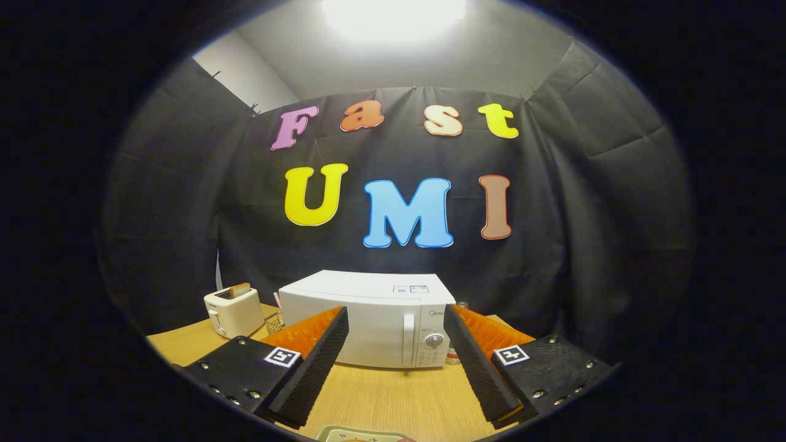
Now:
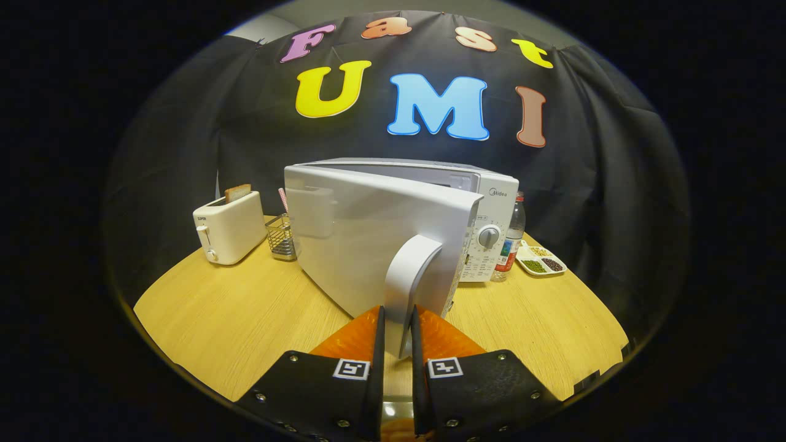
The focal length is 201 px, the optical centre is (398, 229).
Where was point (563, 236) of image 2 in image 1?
[534, 311]
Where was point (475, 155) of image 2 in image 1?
[443, 259]
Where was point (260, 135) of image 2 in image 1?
[255, 231]
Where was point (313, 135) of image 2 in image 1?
[301, 238]
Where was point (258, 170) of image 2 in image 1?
[254, 262]
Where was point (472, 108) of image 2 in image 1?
[437, 214]
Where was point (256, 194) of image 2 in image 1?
[255, 291]
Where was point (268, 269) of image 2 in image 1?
hidden
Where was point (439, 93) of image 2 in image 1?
[407, 202]
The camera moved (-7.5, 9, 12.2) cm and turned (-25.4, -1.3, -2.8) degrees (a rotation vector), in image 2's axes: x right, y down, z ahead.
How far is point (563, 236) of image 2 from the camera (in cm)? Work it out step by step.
Same point in image 1: (534, 311)
Lens distortion: too large to triangulate
Depth ≈ 61.4 cm
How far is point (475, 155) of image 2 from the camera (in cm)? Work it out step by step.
Same point in image 1: (443, 259)
Lens distortion: too large to triangulate
Depth ≈ 60.9 cm
